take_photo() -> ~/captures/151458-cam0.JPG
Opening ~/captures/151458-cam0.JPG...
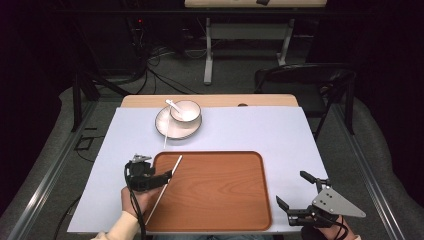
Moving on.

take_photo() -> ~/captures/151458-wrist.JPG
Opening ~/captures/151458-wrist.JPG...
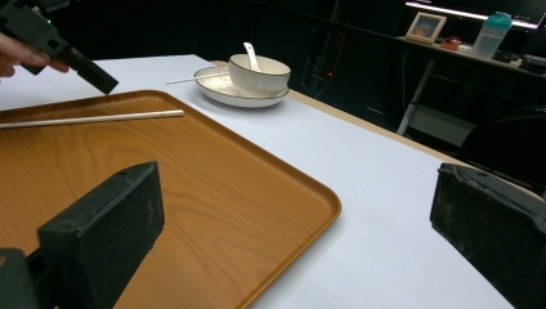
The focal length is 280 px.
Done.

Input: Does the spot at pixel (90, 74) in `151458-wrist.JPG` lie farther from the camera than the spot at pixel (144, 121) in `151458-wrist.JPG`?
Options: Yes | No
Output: No
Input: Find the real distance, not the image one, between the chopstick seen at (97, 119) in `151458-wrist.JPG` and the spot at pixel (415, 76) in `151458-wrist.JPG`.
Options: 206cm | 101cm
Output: 206cm
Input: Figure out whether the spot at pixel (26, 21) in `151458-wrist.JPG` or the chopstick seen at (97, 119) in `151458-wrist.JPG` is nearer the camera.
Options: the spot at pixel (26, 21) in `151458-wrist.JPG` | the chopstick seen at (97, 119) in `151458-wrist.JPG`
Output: the spot at pixel (26, 21) in `151458-wrist.JPG`
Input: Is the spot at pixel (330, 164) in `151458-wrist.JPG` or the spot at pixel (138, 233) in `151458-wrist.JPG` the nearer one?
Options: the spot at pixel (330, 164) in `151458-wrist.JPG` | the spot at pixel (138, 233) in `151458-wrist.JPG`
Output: the spot at pixel (138, 233) in `151458-wrist.JPG`
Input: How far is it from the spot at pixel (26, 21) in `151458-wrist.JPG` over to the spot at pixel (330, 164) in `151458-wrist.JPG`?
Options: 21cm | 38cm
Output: 38cm
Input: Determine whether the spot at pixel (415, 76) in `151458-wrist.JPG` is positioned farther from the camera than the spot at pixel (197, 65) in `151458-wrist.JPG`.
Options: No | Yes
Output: Yes
